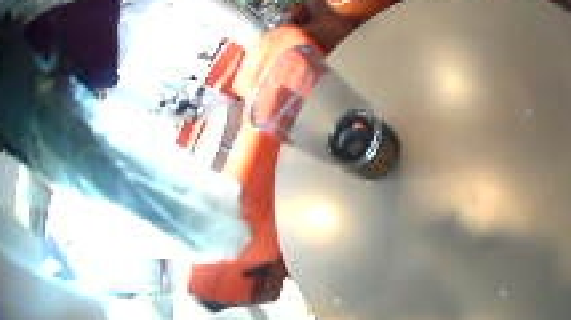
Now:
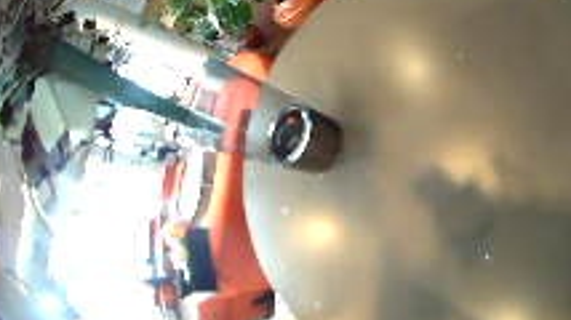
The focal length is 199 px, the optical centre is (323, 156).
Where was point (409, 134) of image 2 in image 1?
[466, 169]
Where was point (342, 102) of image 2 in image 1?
[403, 118]
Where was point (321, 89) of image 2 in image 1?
[384, 96]
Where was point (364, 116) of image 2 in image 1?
[426, 137]
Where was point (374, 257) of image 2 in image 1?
[407, 271]
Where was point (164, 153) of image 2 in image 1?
[183, 107]
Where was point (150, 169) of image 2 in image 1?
[168, 120]
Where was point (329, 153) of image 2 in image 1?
[386, 166]
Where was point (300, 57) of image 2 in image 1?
[364, 54]
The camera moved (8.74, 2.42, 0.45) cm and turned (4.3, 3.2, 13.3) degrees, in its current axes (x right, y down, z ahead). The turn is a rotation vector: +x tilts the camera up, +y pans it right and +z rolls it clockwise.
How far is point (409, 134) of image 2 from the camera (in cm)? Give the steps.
Match in image 1: (466, 169)
Lens distortion: too large to triangulate
Depth ≈ 29.0 cm
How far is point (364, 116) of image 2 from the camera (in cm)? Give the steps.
Match in image 1: (426, 137)
Lens distortion: too large to triangulate
Depth ≈ 35.2 cm
